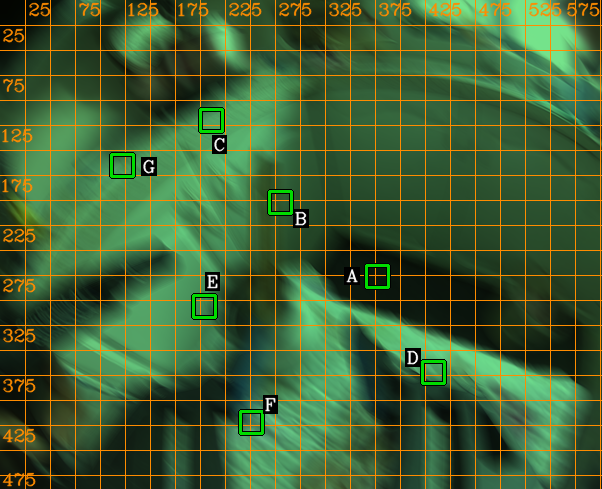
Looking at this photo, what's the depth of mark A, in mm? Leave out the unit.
923
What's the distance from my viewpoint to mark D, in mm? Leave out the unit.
232
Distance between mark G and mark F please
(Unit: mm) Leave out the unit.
403
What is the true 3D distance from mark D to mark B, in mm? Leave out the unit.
554
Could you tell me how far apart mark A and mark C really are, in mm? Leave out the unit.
814
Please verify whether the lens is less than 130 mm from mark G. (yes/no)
no
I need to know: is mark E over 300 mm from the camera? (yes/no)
yes
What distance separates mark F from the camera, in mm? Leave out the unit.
243
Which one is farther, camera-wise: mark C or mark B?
mark B
